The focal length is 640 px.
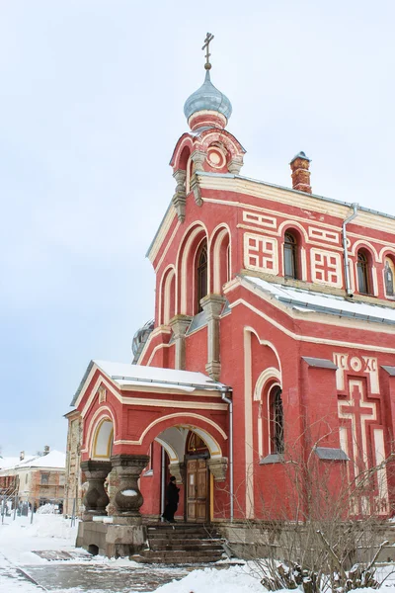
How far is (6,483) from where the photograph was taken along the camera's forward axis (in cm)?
5988

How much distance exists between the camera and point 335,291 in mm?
18750

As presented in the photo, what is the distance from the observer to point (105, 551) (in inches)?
547

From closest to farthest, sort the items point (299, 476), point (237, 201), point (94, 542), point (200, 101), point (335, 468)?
1. point (299, 476)
2. point (335, 468)
3. point (94, 542)
4. point (237, 201)
5. point (200, 101)

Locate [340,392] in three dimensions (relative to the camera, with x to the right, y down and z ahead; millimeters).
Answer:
(3040, 2051, 13609)

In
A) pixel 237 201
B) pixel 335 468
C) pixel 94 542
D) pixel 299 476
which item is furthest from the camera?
pixel 237 201

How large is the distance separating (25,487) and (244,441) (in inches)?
1634

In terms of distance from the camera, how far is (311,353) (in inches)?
533

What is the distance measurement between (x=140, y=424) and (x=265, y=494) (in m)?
3.17

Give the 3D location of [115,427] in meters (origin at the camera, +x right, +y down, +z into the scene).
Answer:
(-1.90, 3.02, 14.74)

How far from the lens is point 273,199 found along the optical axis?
18.5 meters

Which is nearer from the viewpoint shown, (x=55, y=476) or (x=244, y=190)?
(x=244, y=190)

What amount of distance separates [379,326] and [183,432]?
6.71 meters

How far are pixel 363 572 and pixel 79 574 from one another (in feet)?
19.5

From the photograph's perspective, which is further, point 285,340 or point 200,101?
point 200,101

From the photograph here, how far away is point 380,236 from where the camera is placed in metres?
20.5

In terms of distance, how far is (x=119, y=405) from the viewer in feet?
48.0

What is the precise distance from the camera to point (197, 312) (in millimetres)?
19594

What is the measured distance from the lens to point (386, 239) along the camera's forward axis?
67.9 feet

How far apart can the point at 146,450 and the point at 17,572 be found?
3766 millimetres

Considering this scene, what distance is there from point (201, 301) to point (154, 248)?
5272 mm

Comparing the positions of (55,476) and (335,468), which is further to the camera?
(55,476)

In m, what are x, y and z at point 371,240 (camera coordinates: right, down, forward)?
(5.56, -1.78, 20.38)
